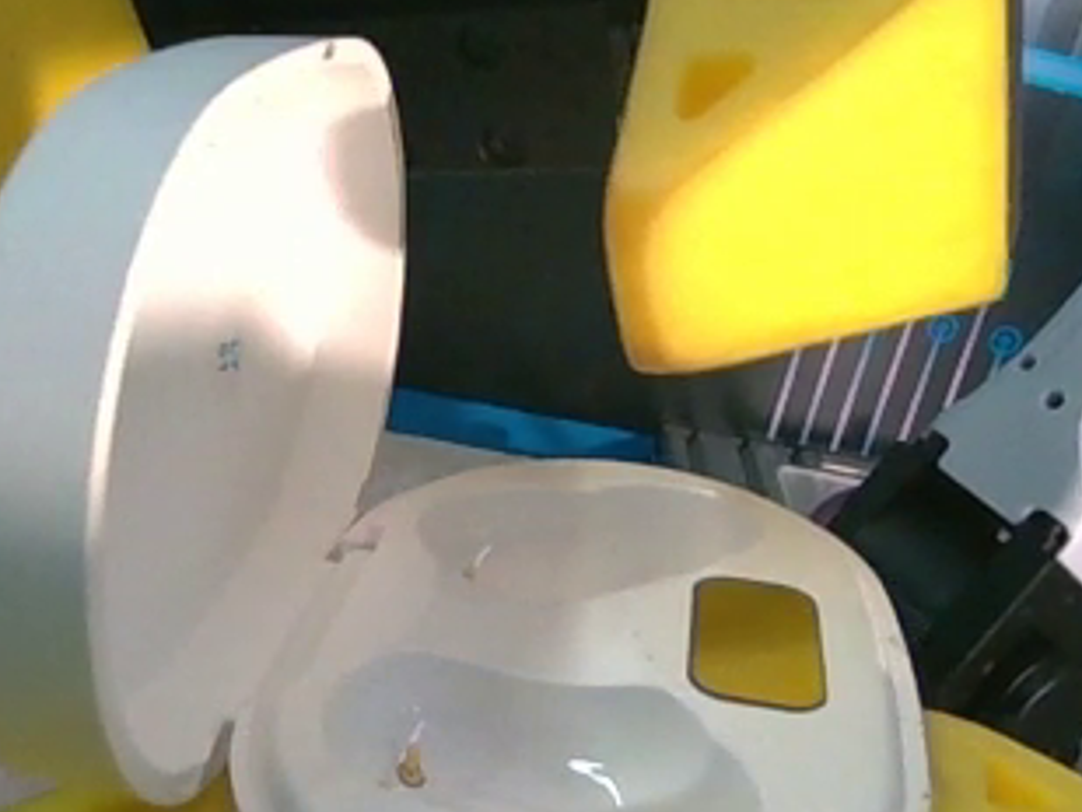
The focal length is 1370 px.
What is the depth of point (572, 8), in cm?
16.7
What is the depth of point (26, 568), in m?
0.065
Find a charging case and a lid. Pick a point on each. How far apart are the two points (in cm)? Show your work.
Charging case: pixel (565, 733), depth ≈ 7.8 cm
Lid: pixel (183, 295), depth ≈ 7.2 cm
Gap in the image plane ≈ 3.2 cm
Depth gap = 7.8 - 7.2 = 0.6 cm
Total distance = √(gap in the image plane² + depth gap²) = √(3.2² + 0.6²) = 3.3 cm
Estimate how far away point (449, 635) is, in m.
0.084
